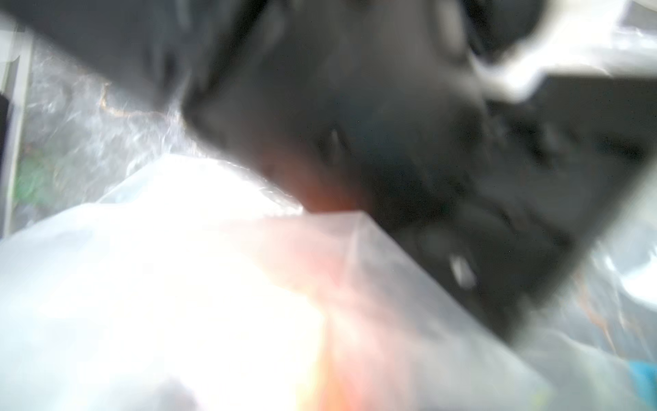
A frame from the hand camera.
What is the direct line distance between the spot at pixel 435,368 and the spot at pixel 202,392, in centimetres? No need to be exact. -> roughly 9 centimetres
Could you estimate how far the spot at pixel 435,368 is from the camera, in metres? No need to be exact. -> roughly 0.10 metres
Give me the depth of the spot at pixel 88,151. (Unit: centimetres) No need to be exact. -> roughly 17 centimetres
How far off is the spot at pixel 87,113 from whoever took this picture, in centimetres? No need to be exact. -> roughly 19 centimetres
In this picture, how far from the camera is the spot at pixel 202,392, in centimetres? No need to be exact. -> roughly 6 centimetres
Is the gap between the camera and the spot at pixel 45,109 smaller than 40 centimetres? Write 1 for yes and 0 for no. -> 1
